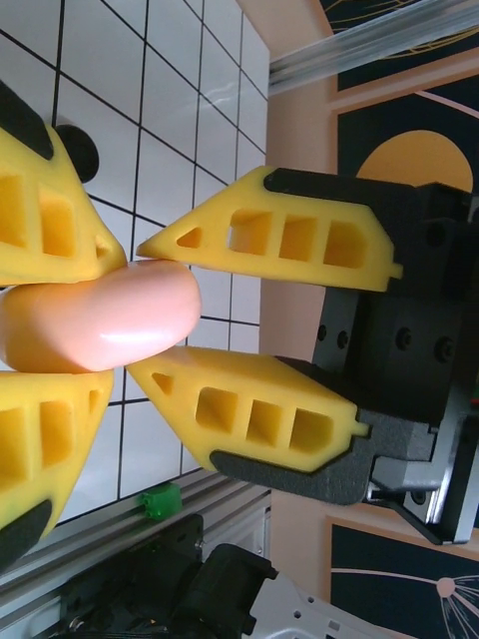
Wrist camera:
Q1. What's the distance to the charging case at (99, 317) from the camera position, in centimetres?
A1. 7.6 centimetres

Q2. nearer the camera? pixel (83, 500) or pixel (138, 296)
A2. pixel (138, 296)

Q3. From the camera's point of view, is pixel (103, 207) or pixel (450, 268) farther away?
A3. pixel (103, 207)

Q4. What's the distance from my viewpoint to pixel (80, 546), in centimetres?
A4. 37.5 centimetres

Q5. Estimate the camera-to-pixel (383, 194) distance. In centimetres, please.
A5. 9.3 centimetres

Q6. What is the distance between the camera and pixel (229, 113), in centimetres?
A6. 58.8 centimetres

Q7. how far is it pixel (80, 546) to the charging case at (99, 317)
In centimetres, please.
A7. 39.1 centimetres

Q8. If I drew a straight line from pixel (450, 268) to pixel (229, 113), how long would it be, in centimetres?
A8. 57.4 centimetres

